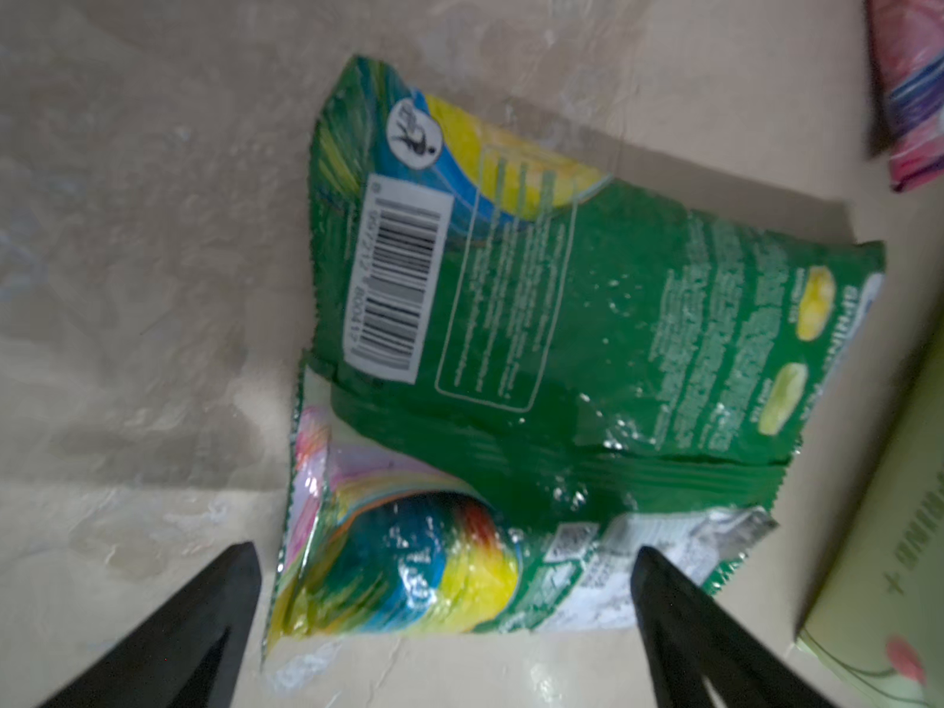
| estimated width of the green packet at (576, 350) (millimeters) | 130 |
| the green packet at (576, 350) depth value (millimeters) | 83 |
